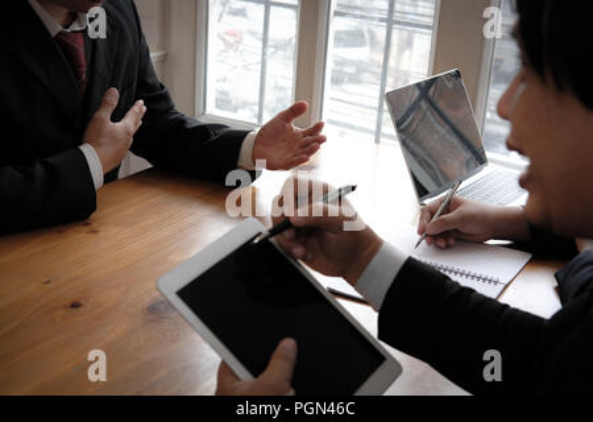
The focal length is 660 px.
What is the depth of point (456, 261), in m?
1.235
